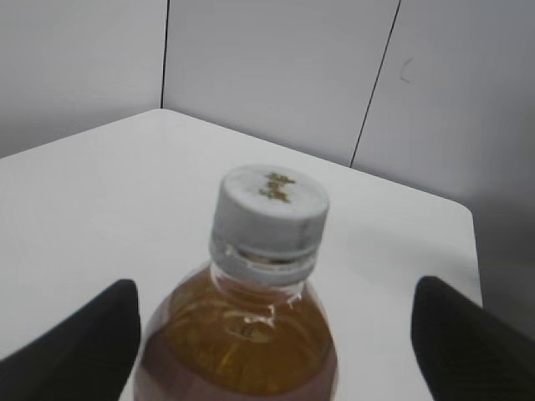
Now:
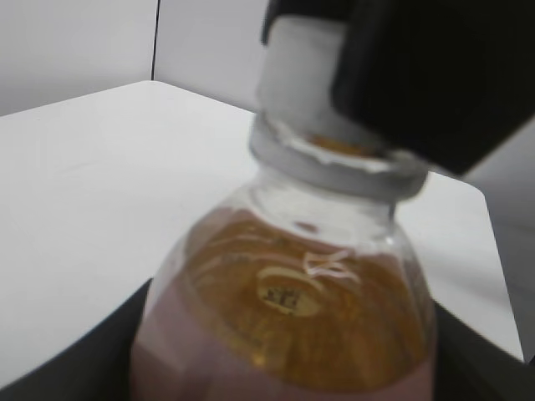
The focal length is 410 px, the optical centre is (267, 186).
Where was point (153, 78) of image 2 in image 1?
[162, 106]
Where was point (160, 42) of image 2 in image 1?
[167, 73]
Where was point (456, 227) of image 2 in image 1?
[440, 243]
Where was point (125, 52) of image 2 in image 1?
[135, 84]
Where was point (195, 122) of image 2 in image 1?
[200, 149]
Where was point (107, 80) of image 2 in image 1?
[119, 111]
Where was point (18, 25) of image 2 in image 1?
[39, 68]
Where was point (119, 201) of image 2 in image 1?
[132, 229]
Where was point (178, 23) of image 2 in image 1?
[183, 56]
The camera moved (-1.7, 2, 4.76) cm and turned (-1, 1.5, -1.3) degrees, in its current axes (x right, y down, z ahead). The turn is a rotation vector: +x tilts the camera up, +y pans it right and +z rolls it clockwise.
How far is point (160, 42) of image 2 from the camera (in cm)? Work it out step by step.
Match in image 1: (167, 73)
Lens distortion: small
Corrected for the turn = (167, 73) rotated by (1, -1.5, 1.3) degrees = (158, 62)
Parallax in y = 62 - 42 = 20 px
Pixels from centre = 62 - 186 = -124 px
Depth = (focal length · move down - pixels from centre · move ahead) / parallax = (410 · 2 - (-124) · 4.76) / 20 = (820 - (-590.24)) / 20 = 1410.24 / 20 = 70.5 cm
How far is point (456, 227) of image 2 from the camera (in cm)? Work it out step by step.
Match in image 1: (440, 243)
Lens distortion: small
Corrected for the turn = (440, 243) rotated by (1, -1.5, 1.3) degrees = (426, 239)
Parallax in x = 426 - 456 = -30 px
Pixels from centre = 426 - 267 = 159 px
Depth = (focal length · move right - pixels from centre · move ahead) / parallax = (410 · (-1.7) - 159 · 4.76) / (-30) = (-697 - 756.84) / (-30) = -1453.84 / (-30) = 48.5 cm
